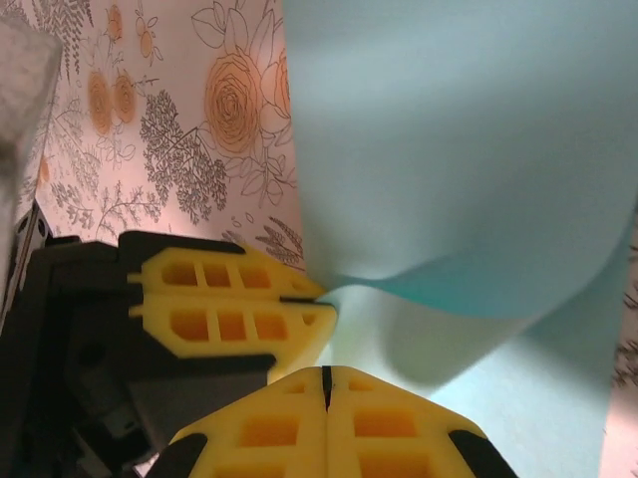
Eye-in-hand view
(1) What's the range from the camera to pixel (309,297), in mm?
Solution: 132 mm
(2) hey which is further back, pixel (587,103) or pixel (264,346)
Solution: pixel (264,346)
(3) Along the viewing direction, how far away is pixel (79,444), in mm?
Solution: 100 mm
